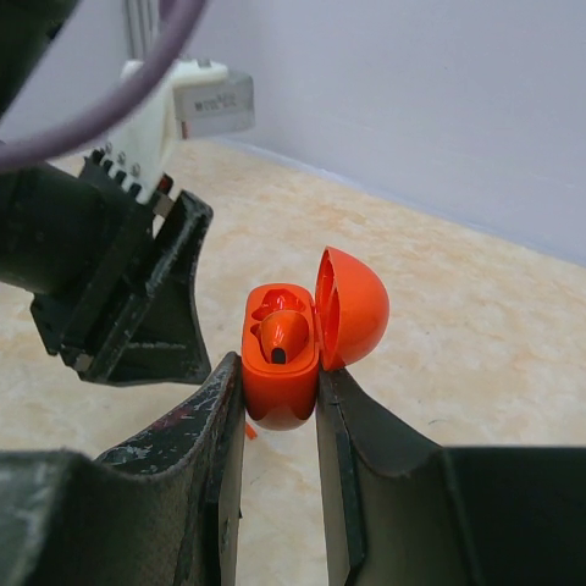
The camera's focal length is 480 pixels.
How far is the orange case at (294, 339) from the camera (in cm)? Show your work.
True size ≈ 4.7 cm
Edges: (244, 393), (363, 265)
Size in the image = √((363 − 244)² + (393 − 265)²) = 175 px
Distance from the camera = focal length × true size / size in the image = 480 × 4.7 / 175 = 12.9 cm
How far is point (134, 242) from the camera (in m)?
0.206
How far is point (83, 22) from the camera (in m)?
0.761
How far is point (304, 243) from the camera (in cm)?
58.3
